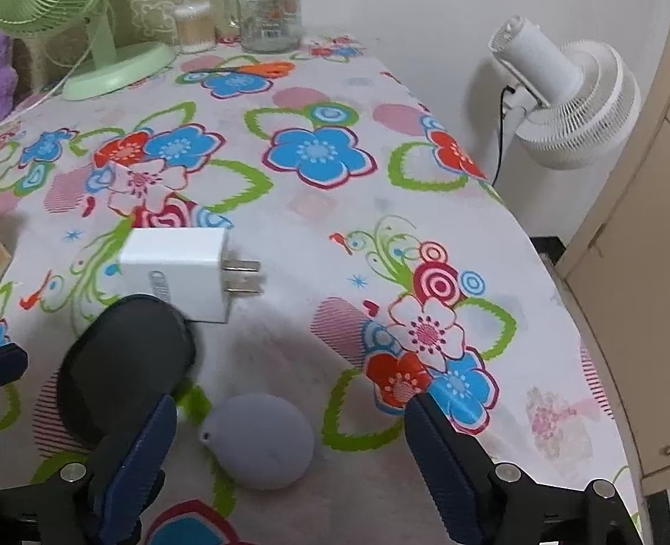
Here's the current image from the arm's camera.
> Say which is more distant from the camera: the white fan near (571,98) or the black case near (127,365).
the white fan
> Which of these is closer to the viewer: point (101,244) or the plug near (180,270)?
the plug near (180,270)
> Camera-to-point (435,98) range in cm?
67 cm
